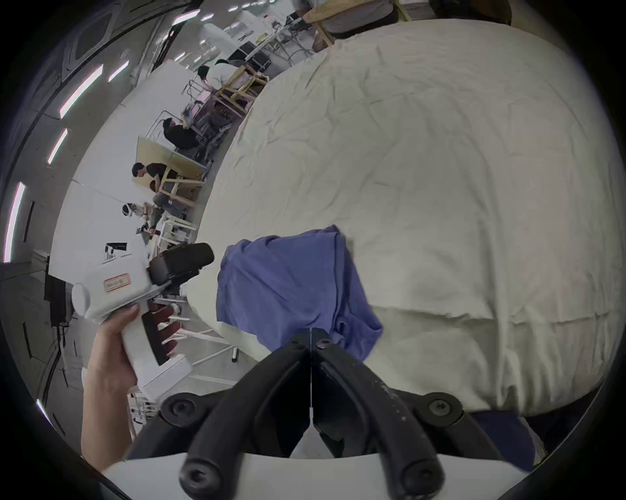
Operator: the point at (185, 173) or the point at (242, 334) nearer to camera
Robot: point at (242, 334)
Operator: Is the separation between the point at (232, 116) and the camera under 15 feet? (Y/N)
Robot: Y.
Operator: distance from camera to the point at (194, 236) in feet?
Robot: 7.0
Operator: How far off is the point at (283, 138) from whoever took this picture in feet?
Robot: 1.3
Operator: What distance separates the point at (207, 196) from the camera in feet?
Robot: 7.3
Operator: Would you say the point at (440, 158) lies more than 0.2 feet from where the camera is? (Y/N)
Robot: Y.
Operator: The point at (242, 334) to the point at (283, 138), how far in feet?
Robot: 1.4
